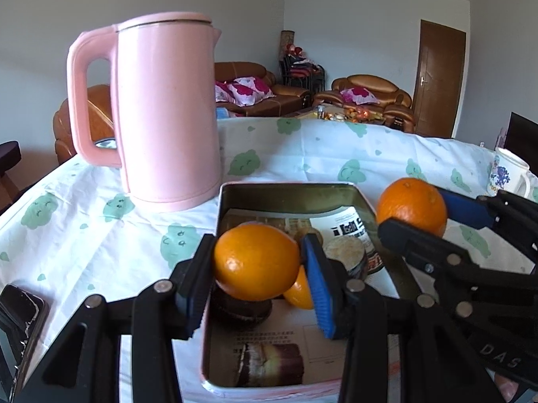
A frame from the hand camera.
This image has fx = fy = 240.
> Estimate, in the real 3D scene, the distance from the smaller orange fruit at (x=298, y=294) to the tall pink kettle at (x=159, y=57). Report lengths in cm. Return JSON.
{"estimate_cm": 24.8}
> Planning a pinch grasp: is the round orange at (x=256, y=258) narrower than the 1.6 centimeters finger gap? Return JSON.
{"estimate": false}
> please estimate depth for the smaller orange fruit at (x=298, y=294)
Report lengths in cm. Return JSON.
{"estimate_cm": 16.0}
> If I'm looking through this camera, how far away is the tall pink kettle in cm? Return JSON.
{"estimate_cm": 20.7}
